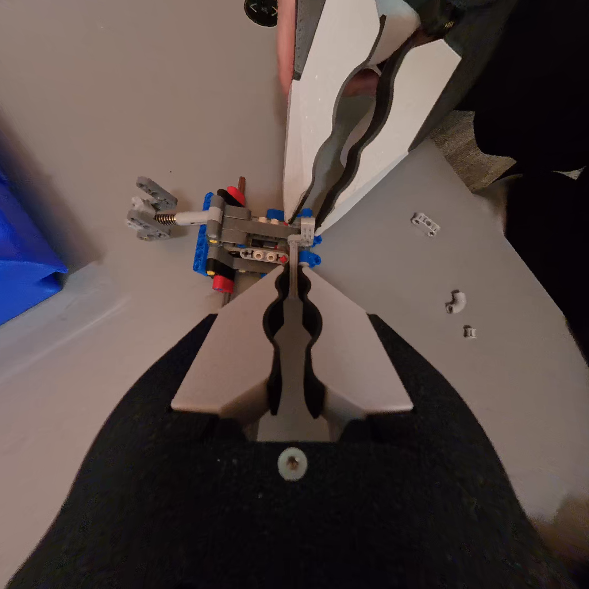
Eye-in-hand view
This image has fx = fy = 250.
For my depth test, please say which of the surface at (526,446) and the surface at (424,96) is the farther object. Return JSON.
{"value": "surface at (526,446)"}

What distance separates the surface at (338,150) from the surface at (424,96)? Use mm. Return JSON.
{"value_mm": 99}

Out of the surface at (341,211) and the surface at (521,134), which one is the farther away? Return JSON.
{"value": "surface at (521,134)"}

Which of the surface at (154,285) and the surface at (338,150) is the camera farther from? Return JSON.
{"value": "surface at (338,150)"}

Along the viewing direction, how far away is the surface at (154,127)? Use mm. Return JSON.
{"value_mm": 186}

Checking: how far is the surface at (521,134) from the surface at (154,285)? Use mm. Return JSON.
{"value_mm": 388}

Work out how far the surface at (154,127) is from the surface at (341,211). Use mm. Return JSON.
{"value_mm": 159}

